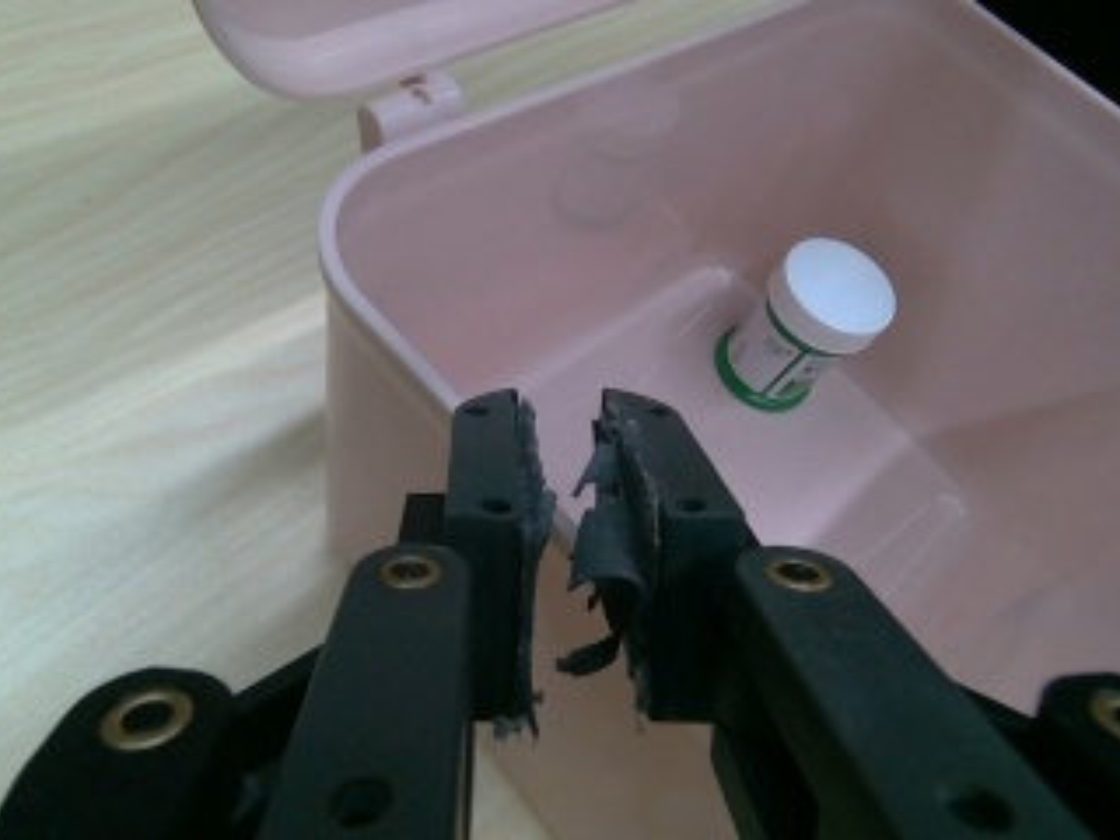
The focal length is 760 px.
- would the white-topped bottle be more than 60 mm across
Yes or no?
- No.
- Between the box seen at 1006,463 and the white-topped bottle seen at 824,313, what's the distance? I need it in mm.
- 95 mm.
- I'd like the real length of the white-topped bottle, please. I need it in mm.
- 63 mm.
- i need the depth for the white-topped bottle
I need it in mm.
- 244 mm.
